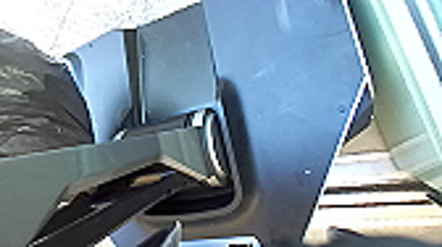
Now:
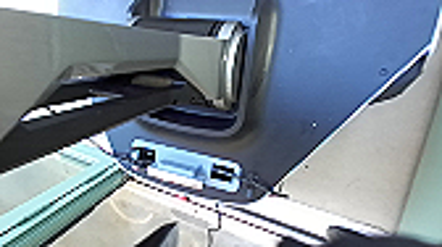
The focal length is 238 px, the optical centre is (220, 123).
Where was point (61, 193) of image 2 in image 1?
out of view
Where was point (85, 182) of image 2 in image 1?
out of view
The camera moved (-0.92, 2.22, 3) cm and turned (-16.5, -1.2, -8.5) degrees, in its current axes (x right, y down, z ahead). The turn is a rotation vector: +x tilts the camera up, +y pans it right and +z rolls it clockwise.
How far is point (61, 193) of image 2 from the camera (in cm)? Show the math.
Match in image 1: out of view, so can't triangulate
Estimated depth ≈ 81.6 cm
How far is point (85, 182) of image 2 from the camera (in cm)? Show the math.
Match in image 1: out of view, so can't triangulate
Estimated depth ≈ 87.9 cm
